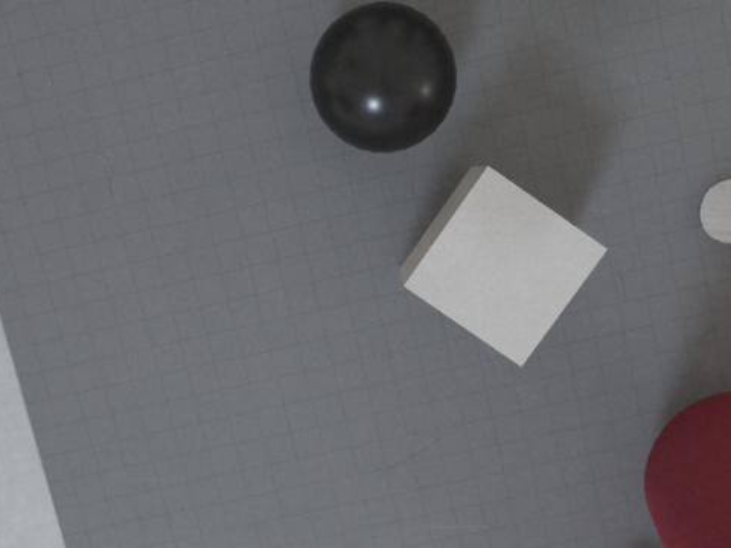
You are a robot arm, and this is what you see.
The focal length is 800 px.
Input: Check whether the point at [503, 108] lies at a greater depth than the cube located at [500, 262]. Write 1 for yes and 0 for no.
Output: 1
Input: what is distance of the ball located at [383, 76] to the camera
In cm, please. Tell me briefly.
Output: The camera is separated from the ball located at [383, 76] by 19.8 cm.
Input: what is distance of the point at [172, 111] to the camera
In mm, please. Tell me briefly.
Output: The point at [172, 111] appears at a camera distance of 239 mm.
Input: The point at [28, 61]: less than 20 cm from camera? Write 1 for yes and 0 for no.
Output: 0
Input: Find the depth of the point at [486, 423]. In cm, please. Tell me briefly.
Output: Looking through the camera, the point at [486, 423] is about 25.0 cm away.
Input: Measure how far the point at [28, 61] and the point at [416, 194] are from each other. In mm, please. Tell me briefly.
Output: A string stretched from the point at [28, 61] to the point at [416, 194] would measure 122 mm.
